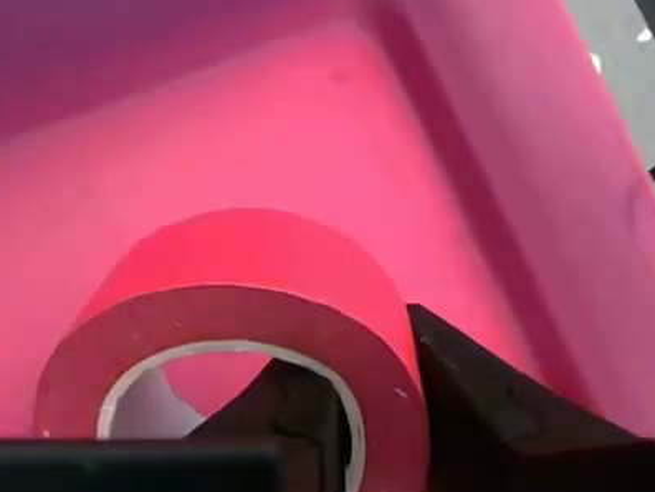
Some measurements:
1. How much distance separates the camera from the red tape roll @ (232, 323)? In centimeters, please.
About 7.1 cm.
2. How far are the red tape roll @ (232, 323) and point (119, 255) from each other? In centimeters, please.
About 9.3 cm.
3. Depth ordering question: point (250, 297) in front of point (66, 174) relative to the camera? Return a boolean.
True
4. dist point (66, 174) to point (391, 33)? In centimeters, please.
About 10.6 cm.
5. Please estimate how far point (640, 77) lies from point (313, 158). In centimeters, please.
About 135.0 cm.
6. For the log: distance between point (250, 297) and point (495, 335)? In centimeters, please.
About 12.2 cm.
7. Measured from the camera, is point (495, 335) farther than point (640, 77)? Return a boolean.
False
8. Find the depth of point (119, 255). In centimeters, please.
About 15.1 cm.
